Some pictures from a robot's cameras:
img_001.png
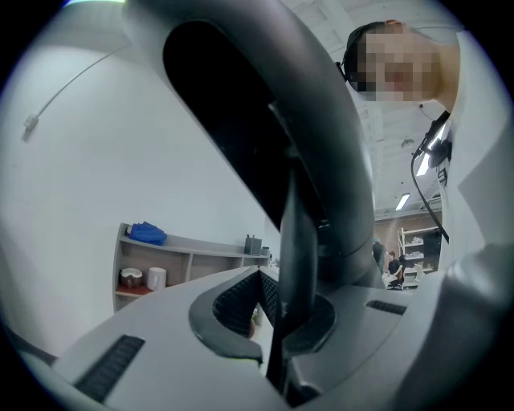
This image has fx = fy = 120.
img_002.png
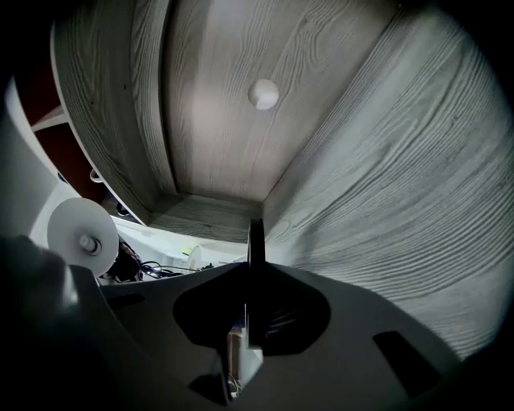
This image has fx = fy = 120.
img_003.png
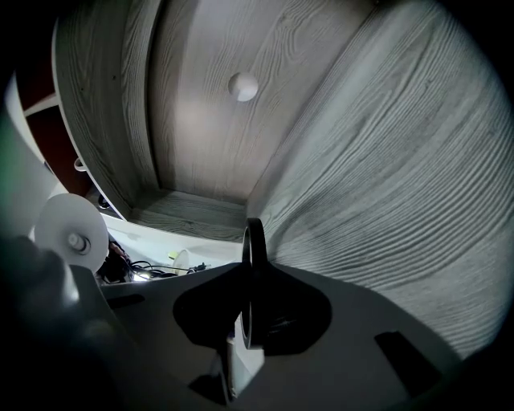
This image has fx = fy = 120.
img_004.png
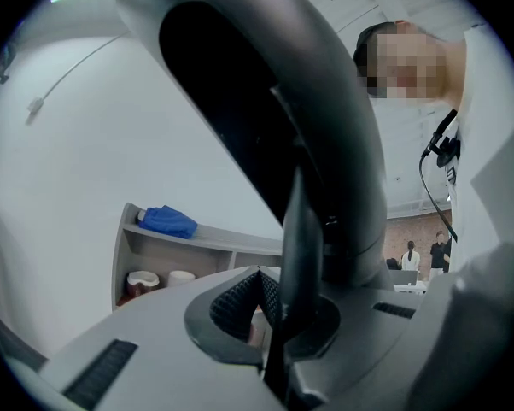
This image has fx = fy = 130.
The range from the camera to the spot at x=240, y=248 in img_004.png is 0.407m.
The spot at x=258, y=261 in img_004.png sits 0.580m from the camera.
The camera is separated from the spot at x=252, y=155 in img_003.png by 0.263m.
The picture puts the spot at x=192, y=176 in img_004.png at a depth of 0.494m.
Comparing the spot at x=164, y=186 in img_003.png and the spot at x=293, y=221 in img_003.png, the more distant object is the spot at x=164, y=186 in img_003.png.
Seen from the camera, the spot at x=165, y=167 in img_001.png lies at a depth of 0.604m.
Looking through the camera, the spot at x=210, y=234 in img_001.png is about 0.730m away.
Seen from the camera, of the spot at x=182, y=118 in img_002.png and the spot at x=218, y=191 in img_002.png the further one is the spot at x=218, y=191 in img_002.png.
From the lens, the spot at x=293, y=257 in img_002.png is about 0.212m away.
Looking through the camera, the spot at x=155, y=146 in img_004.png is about 0.424m away.
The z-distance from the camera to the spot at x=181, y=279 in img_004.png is 0.329m.
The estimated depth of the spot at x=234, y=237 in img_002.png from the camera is 0.356m.
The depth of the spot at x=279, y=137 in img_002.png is 0.218m.
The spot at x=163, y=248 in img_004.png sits 0.385m from the camera.
